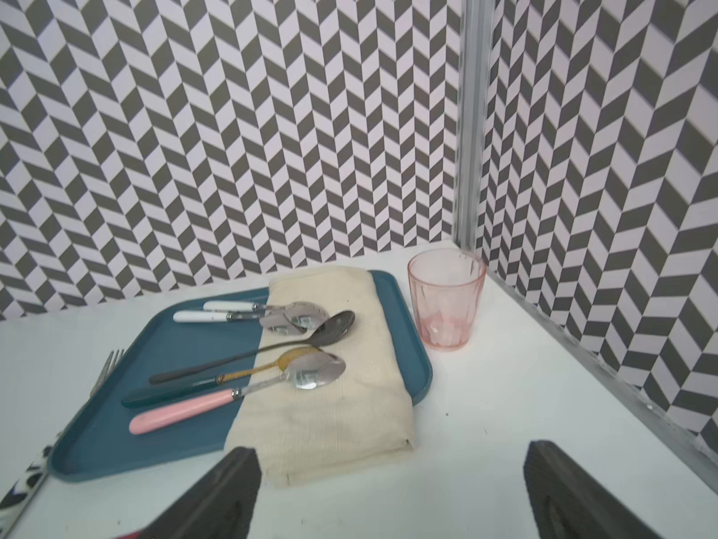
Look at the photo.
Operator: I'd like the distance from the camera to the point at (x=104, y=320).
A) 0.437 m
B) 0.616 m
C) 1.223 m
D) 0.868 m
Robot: A)
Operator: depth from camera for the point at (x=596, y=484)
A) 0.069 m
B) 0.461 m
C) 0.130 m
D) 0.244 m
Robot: A)
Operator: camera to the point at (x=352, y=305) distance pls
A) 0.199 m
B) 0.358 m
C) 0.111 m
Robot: B)
